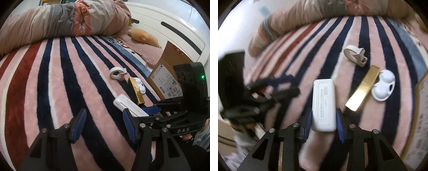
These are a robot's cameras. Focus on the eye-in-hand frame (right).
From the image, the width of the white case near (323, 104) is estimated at 3.4 centimeters.
